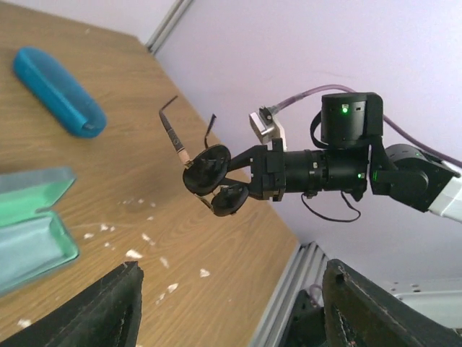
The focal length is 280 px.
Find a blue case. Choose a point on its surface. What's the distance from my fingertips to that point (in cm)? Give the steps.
Where the fingertips would meet: at (232, 278), depth ~ 9.5 cm
Blue case: at (40, 72), depth ~ 39.8 cm
Forward = object depth - fingertip depth = 39.8 - 9.5 = 30.3 cm
Right of the fingertips ~ -26.9 cm
Down from the fingertips ~ -18.2 cm
Distance = sqrt(forward**2 + right**2 + down**2) = sqrt(30.3**2 + (-26.9)**2 + (-18.2)**2) = 44.4 cm
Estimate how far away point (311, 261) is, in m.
0.706
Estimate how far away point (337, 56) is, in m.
0.645
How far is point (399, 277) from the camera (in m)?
0.708
